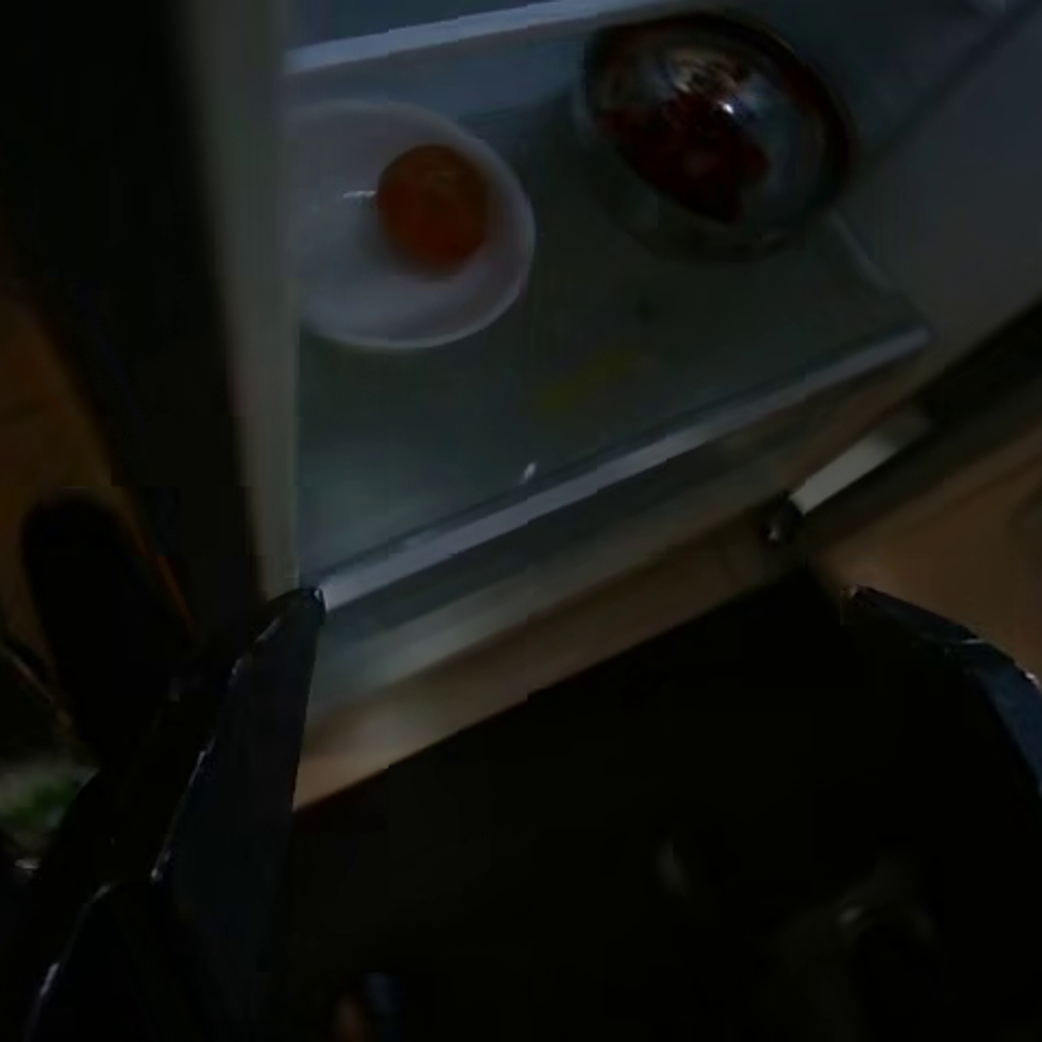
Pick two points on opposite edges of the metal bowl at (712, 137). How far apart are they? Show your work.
True span ≈ 17.3 cm
Opposite edges: (578, 137), (854, 137)
Span in pixels = 854 − 578 = 276 px
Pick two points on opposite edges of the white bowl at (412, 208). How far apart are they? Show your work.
True span ≈ 13.3 cm
Opposite edges: (412, 105), (412, 348)
Span in pixels = 348 − 105 = 243 px
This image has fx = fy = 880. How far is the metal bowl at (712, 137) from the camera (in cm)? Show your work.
Distance from the camera = focal length × true span ÷ span in pixels = 880 × 17.3 ÷ 276 = 55.2 cm
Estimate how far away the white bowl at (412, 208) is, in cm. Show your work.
Distance from the camera = focal length × true span ÷ span in pixels = 880 × 13.3 ÷ 243 = 48.2 cm
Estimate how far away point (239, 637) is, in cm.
9.2
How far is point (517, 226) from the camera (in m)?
0.483
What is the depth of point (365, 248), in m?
0.469
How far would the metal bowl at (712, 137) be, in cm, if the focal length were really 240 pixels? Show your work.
Distance from the camera = focal length × true span ÷ span in pixels = 240 × 17.3 ÷ 276 = 15.0 cm
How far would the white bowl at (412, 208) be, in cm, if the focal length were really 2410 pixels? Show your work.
Distance from the camera = focal length × true span ÷ span in pixels = 2410 × 13.3 ÷ 243 = 131.9 cm
